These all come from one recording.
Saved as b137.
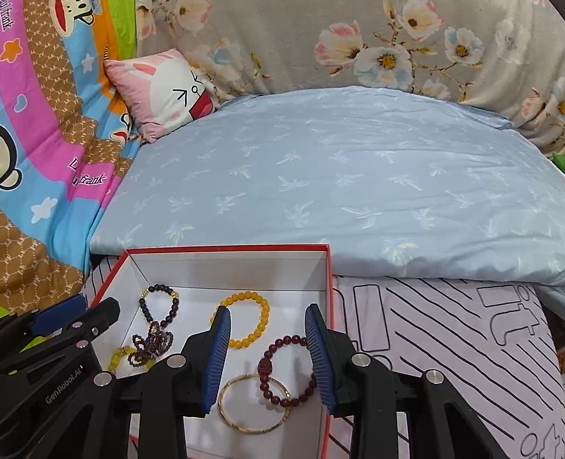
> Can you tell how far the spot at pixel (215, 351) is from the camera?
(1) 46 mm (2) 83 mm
2
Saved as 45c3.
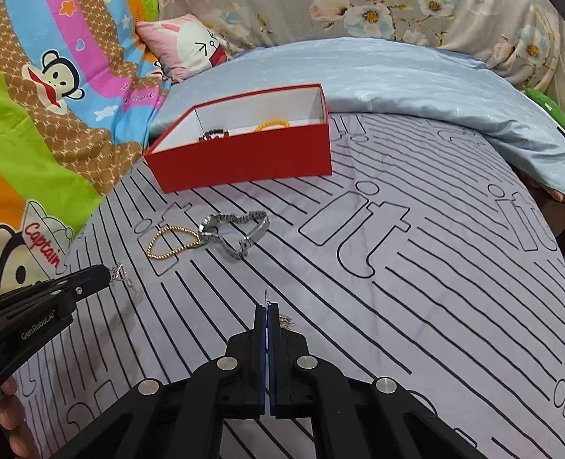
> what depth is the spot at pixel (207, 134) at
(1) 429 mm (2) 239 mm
1
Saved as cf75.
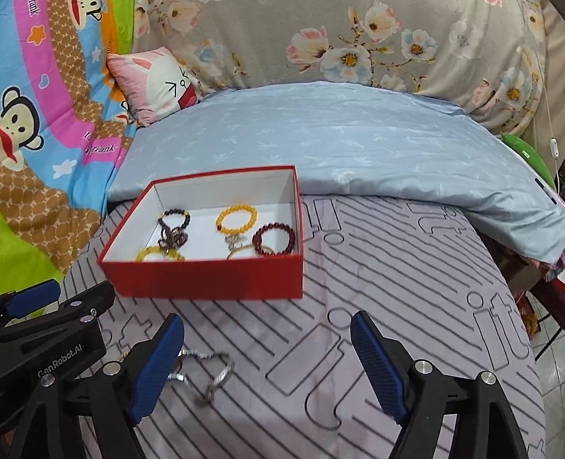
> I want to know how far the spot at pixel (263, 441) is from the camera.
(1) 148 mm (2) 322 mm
1
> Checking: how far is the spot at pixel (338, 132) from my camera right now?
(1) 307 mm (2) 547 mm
2
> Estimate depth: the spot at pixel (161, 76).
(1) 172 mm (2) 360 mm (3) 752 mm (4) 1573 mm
3
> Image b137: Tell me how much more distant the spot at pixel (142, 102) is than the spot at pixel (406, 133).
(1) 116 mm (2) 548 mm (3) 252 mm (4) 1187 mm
1
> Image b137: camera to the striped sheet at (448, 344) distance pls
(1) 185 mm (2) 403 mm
1
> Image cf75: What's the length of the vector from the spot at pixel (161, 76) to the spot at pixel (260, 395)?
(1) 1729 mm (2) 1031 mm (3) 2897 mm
2
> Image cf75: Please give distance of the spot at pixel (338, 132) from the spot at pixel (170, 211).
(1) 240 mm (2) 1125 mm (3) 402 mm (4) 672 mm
3
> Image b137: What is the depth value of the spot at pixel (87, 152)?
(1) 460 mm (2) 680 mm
1
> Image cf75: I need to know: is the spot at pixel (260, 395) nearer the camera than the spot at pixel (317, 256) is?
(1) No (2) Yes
2
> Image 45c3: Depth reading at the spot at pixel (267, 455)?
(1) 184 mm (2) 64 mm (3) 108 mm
3
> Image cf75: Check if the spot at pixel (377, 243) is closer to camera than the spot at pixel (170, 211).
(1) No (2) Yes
2
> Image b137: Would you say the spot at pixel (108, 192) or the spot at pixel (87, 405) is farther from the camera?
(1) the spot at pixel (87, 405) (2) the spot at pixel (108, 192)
2
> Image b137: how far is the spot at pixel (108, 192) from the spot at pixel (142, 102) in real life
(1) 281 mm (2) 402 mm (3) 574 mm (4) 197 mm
2
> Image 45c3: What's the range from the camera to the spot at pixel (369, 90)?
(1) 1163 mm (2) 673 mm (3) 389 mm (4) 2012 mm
3
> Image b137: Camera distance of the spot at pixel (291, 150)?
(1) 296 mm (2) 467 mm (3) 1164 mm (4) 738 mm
2
